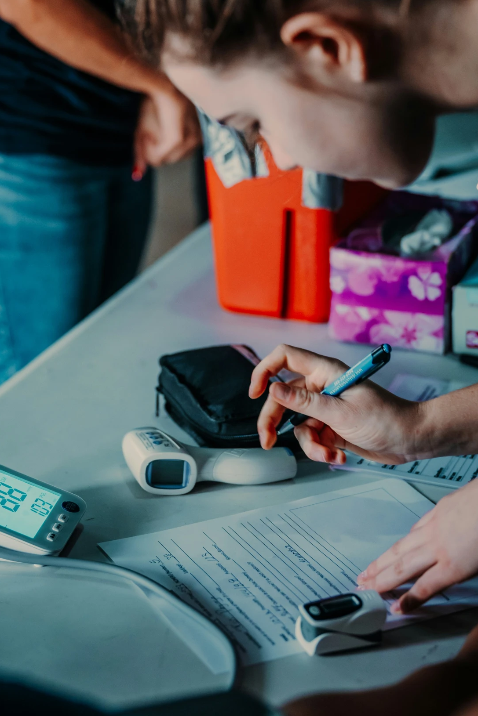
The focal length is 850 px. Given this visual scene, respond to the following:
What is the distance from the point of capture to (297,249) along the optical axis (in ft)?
3.93

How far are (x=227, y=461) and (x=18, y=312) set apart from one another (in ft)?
2.10

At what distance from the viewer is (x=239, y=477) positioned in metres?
0.88

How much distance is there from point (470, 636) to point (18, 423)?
1.82ft

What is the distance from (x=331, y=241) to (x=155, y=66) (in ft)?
1.45

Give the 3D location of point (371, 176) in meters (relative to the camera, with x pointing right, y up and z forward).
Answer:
(0.12, 0.16, 0.78)

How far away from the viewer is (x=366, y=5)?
65 cm

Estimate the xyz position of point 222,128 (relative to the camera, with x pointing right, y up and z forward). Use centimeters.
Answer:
(-2, 29, 106)

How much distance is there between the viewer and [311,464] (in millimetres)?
927

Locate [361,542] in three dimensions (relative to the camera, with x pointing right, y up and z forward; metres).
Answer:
(0.12, -0.17, 0.81)

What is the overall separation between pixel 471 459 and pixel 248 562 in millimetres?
294

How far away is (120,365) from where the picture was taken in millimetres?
1118

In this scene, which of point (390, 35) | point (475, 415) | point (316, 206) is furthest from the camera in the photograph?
point (316, 206)

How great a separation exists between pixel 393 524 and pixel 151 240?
271cm

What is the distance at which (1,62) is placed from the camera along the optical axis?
1.27 metres

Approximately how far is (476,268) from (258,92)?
1.79ft

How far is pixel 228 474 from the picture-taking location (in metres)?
0.88

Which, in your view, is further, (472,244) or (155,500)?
(472,244)

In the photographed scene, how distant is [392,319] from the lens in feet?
3.70

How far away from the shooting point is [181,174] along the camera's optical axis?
415 cm

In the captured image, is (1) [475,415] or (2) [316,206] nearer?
(1) [475,415]

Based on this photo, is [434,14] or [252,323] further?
[252,323]

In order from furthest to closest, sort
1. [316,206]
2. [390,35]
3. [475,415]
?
[316,206] → [475,415] → [390,35]
